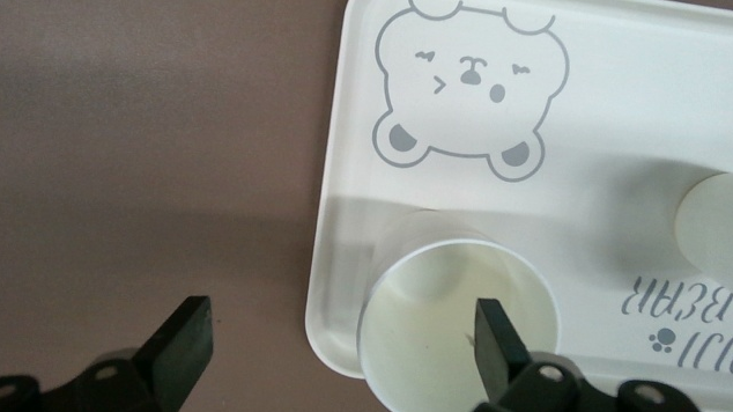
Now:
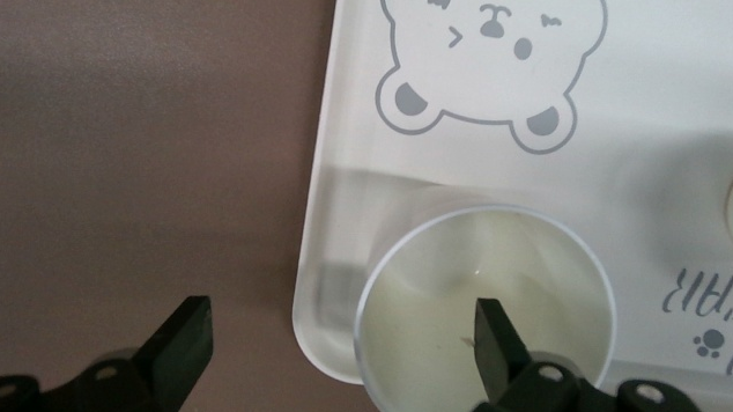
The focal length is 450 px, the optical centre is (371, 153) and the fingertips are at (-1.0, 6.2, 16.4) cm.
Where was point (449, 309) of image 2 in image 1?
[438, 315]
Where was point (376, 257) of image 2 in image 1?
[374, 275]
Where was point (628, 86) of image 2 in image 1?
[588, 122]
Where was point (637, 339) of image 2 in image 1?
[600, 337]
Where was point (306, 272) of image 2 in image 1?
[316, 284]
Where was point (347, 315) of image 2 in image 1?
[351, 320]
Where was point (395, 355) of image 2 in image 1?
[390, 355]
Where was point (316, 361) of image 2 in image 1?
[324, 358]
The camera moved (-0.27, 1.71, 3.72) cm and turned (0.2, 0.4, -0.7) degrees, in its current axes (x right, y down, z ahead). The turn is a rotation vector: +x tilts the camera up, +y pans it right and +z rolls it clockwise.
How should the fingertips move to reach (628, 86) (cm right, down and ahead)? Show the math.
Match in image 1: (588, 122)
Lens distortion: small
Corrected for the turn = (588, 122) rotated by (-0.2, -0.4, 0.7) degrees = (584, 126)
Disparity in x = 584 - 628 = -44 px
Pixels from centre = 584 - 371 = 213 px
Depth = (focal length · move right - pixels from centre · move ahead) / disparity = (450 · (-0.27) - 213 · 3.72) / (-44) = (-121.5 - 792.36) / (-44) = -913.86 / (-44) = 20.8 cm
Right of the camera = (x - centre x) · depth / focal length = (628 - 371) · 20.8 / 450 = 11.9 cm
Down from the camera = (y - centre y) · depth / focal length = (86 - 153) · 20.8 / 450 = -3.1 cm
Offset = (right, down, depth) - fingertips = (11.9, -3.1, 20.8) - (-1.0, 6.2, 16.4) = (12.9, -9.3, 4.4) cm
Would closing now pinch that exact spot? no
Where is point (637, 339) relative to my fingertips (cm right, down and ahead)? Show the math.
Match in image 1: (600, 337)
Lens distortion: small
Corrected for the turn = (600, 337) rotated by (-0.2, -0.4, 0.7) degrees = (594, 341)
Disparity in x = 594 - 637 = -43 px
Pixels from centre = 594 - 371 = 223 px
Depth = (focal length · move right - pixels from centre · move ahead) / disparity = (450 · (-0.27) - 223 · 3.72) / (-43) = (-121.5 - 829.56) / (-43) = -951.06 / (-43) = 22.1 cm
Right of the camera ≈ 13.3 cm
Down from the camera ≈ 9.3 cm
Offset = (right, down, depth) - fingertips = (13.3, 9.3, 22.1) - (-1.0, 6.2, 16.4) = (14.3, 3.1, 5.7) cm
Would closing now pinch that exact spot? no
